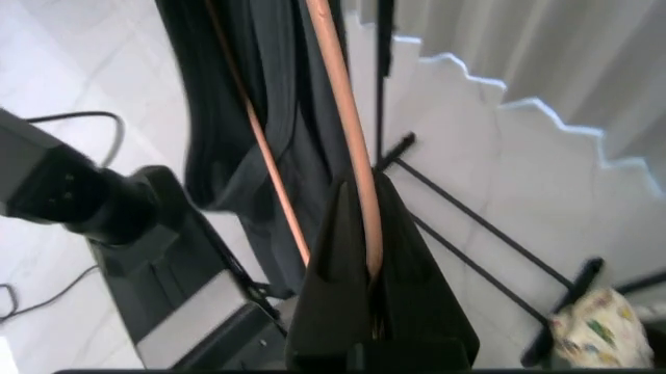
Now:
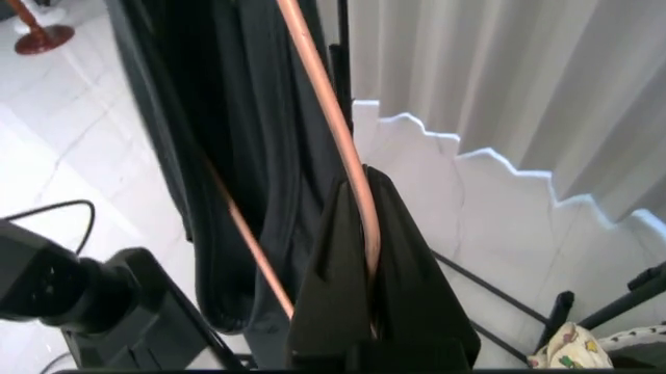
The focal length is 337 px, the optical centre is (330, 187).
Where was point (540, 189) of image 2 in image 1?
[588, 148]
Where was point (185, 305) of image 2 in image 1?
[206, 227]
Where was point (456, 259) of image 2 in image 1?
[483, 213]
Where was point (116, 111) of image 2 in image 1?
[144, 33]
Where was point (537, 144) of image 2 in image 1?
[594, 98]
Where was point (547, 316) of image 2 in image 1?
[572, 279]
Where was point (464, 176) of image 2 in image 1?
[504, 127]
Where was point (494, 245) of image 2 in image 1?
[526, 203]
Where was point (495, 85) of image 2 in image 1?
[559, 25]
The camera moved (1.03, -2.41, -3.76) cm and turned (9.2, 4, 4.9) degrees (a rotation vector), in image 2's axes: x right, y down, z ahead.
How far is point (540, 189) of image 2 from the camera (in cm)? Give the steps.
In image 1: (588, 148)
Lens distortion: small
Corrected for the turn = (588, 148) rotated by (-9.2, -4, -4.9) degrees = (548, 183)
Disparity in x = 548 - 540 = 8 px, too small to triangulate
Depth by eye ~ 132.4 cm
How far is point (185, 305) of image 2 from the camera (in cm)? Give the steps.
In image 1: (206, 227)
Lens distortion: small
Corrected for the turn = (206, 227) rotated by (-9.2, -4, -4.9) degrees = (180, 298)
Disparity in y = 298 - 305 = -7 px, too small to triangulate
Depth by eye ~ 45.5 cm
